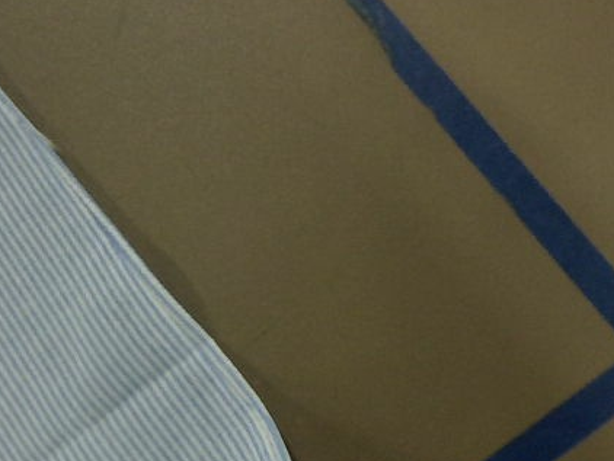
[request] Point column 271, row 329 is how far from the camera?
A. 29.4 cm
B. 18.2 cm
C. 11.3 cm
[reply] B
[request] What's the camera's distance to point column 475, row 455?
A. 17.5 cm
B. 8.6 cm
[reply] A
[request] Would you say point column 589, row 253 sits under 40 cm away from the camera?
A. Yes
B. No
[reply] A
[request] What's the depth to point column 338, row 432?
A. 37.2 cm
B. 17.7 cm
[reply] B
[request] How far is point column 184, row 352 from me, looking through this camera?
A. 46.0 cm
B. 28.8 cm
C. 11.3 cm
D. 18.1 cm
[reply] D
